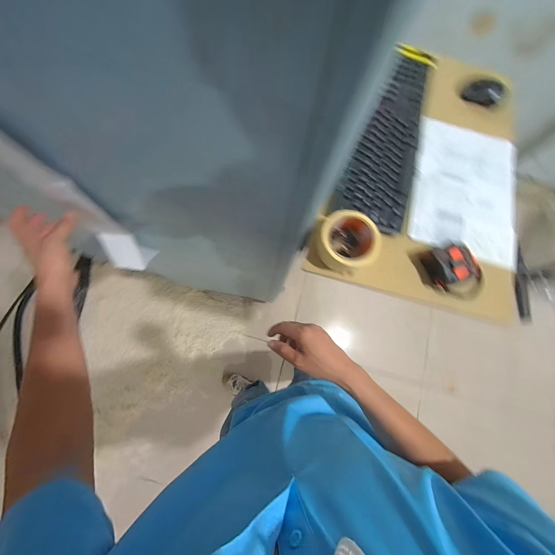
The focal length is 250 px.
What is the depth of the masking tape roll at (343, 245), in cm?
43.9
